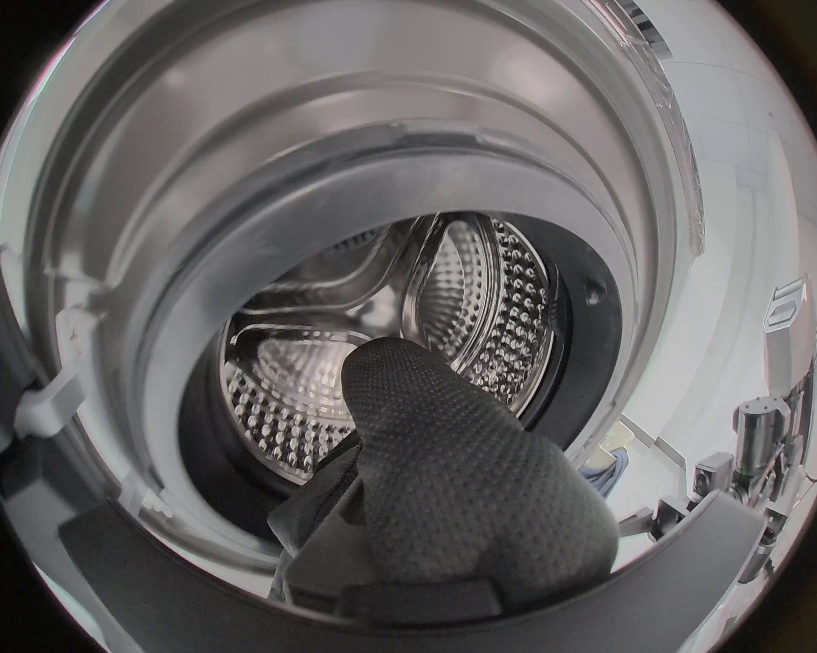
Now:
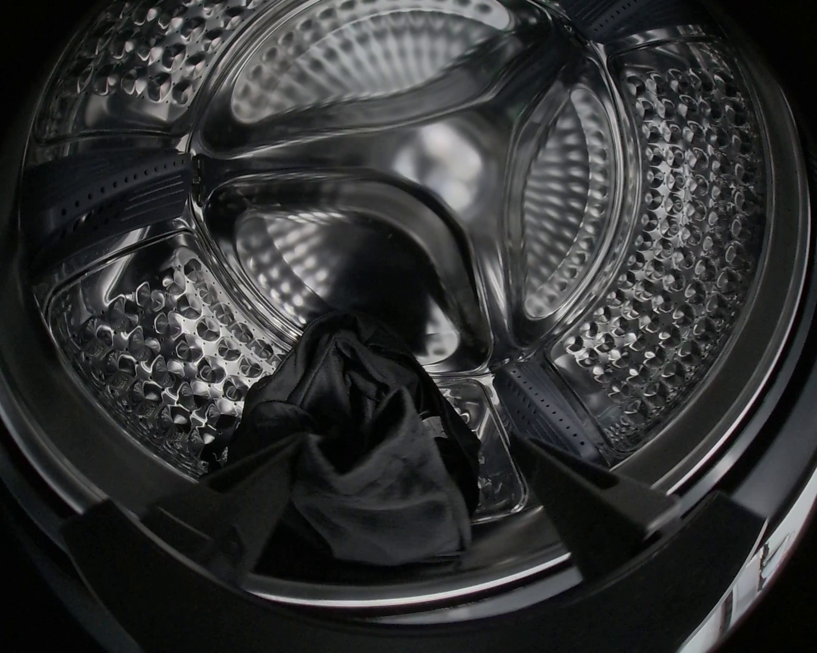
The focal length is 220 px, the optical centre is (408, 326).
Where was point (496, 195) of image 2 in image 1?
[400, 318]
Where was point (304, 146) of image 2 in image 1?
[298, 309]
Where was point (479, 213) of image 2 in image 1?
[393, 328]
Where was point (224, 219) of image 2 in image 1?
[252, 344]
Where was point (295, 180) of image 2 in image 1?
[296, 325]
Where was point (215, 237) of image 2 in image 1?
[249, 355]
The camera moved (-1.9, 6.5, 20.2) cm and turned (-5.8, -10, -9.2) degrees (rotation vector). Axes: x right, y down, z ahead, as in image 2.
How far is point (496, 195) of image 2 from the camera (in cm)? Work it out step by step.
Same point in image 1: (400, 318)
Lens distortion: too large to triangulate
Depth ≈ 16.4 cm
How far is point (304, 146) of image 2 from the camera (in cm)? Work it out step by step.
Same point in image 1: (298, 309)
Lens distortion: too large to triangulate
Depth ≈ 13.7 cm
